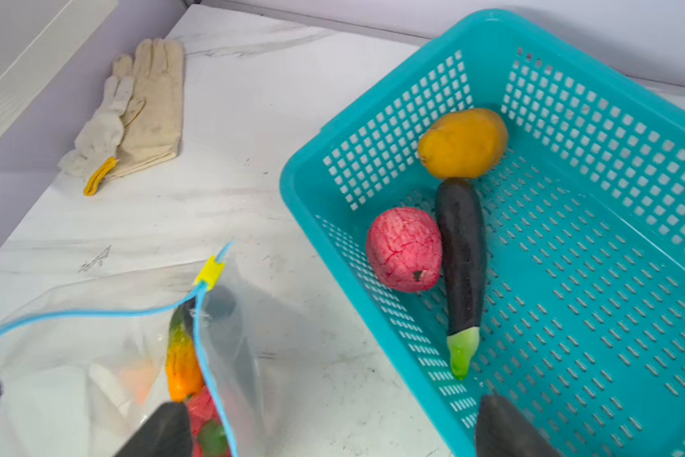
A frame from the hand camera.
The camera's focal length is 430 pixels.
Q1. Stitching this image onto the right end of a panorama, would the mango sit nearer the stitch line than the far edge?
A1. No

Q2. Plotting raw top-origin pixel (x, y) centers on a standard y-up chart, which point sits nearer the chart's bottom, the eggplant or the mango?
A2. The mango

